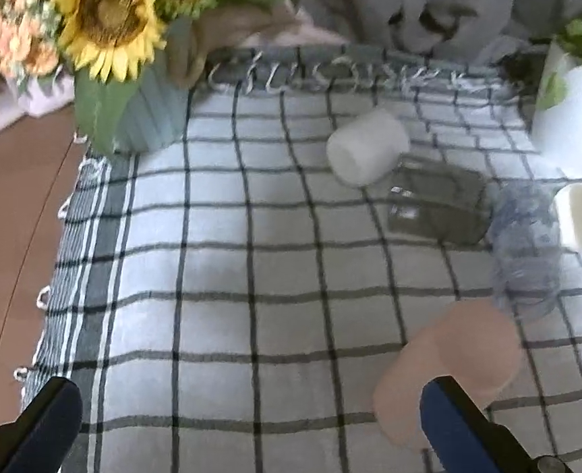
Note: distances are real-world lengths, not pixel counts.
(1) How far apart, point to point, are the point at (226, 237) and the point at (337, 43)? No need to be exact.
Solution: distance from the point at (226, 237) to the point at (337, 43) is roughly 353 mm
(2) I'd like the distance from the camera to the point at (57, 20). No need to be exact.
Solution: The camera sees the point at (57, 20) at a depth of 246 mm.
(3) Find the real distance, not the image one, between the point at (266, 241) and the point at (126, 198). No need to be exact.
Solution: A string stretched from the point at (266, 241) to the point at (126, 198) would measure 160 mm.
